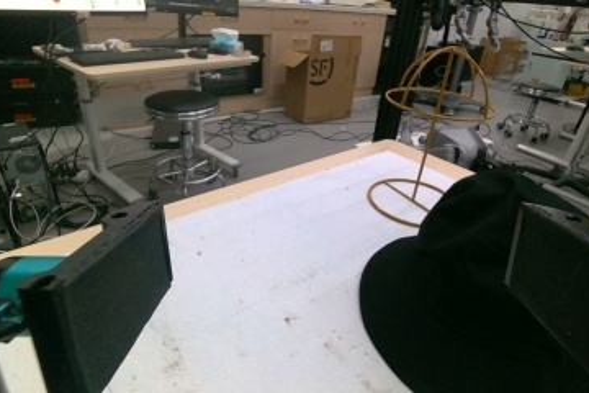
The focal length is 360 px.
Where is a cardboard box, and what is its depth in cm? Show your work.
Location: (321, 72)
Edges: (319, 35), (319, 120)
Apparent span = 120 - 35 = 85 px
Actual span ≈ 67.0 cm
Distance from the camera = focal length * actual span / apparent span = 360 * 67.0 / 85 = 283.8 cm
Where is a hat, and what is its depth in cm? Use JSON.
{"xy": [460, 339], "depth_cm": 35.7}
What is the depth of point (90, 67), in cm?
133.6
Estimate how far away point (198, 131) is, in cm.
217.0
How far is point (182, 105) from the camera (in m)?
1.522
